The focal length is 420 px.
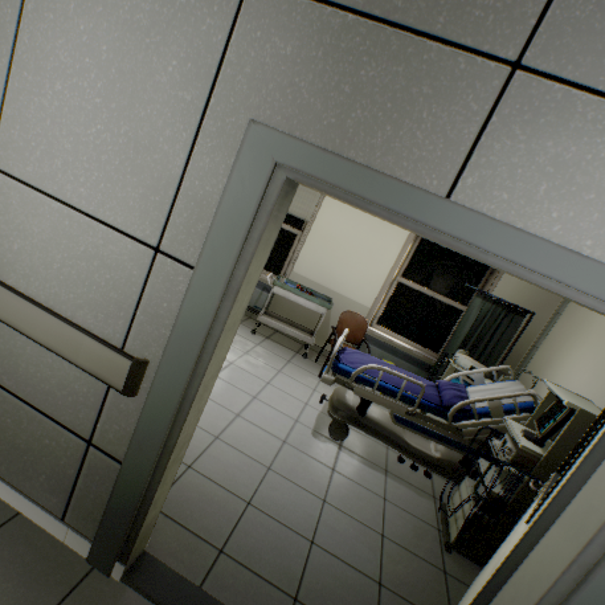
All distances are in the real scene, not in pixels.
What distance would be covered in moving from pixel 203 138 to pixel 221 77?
0.22m

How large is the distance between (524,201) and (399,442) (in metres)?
3.30

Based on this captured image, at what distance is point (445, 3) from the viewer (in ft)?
4.58

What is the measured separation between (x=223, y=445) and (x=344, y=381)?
1377mm

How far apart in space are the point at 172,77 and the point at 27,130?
28.4 inches

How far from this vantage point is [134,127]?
165 centimetres

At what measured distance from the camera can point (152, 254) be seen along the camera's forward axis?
5.60ft

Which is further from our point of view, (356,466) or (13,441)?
(356,466)

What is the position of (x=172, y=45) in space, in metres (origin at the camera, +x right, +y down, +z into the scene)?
(-0.49, -0.94, 1.58)

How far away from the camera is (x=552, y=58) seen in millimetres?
1358

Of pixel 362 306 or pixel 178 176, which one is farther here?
pixel 362 306

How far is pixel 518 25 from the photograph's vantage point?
1366 mm

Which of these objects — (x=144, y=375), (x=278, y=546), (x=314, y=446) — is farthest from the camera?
(x=314, y=446)

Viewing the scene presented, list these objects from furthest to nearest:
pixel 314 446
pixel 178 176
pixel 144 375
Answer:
pixel 314 446 > pixel 144 375 > pixel 178 176

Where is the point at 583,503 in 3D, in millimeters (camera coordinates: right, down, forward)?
(1007, 737, 1609)

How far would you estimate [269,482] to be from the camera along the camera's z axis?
3207mm

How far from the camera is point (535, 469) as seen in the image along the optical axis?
314 cm

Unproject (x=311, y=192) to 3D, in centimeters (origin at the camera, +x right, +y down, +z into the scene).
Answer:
(10, -162, 648)

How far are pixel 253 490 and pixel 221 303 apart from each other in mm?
1959

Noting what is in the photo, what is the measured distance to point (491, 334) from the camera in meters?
5.94

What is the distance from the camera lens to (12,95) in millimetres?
1752

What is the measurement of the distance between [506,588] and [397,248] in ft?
16.5

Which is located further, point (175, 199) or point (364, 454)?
point (364, 454)
